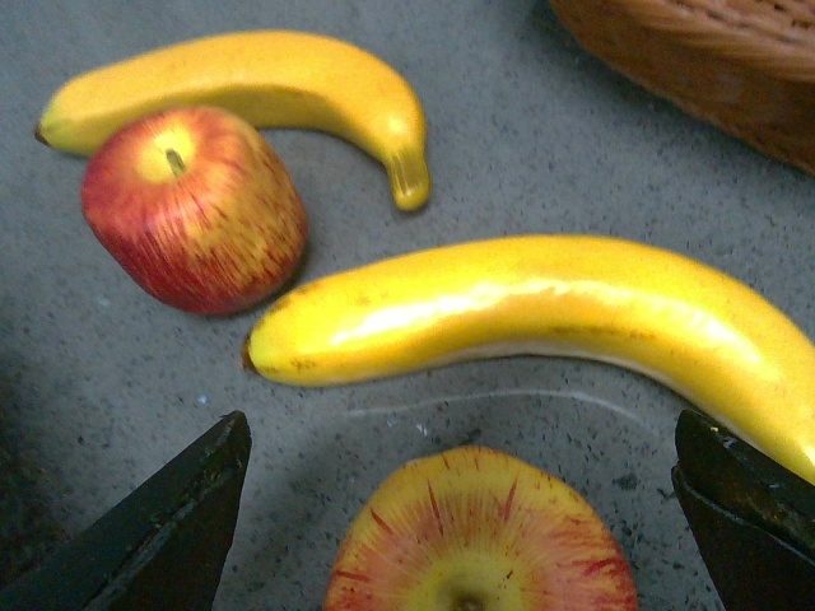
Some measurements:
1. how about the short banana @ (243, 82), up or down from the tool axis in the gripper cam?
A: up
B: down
A: up
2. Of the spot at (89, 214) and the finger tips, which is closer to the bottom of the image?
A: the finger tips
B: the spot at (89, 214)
A: the finger tips
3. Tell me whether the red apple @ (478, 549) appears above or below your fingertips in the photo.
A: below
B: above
A: below
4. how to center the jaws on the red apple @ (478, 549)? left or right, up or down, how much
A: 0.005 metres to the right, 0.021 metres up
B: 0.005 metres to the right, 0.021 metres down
B: 0.005 metres to the right, 0.021 metres down
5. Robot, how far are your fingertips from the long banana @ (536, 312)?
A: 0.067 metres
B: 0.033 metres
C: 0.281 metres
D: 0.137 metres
A: 0.067 metres
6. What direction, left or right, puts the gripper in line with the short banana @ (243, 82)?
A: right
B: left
B: left
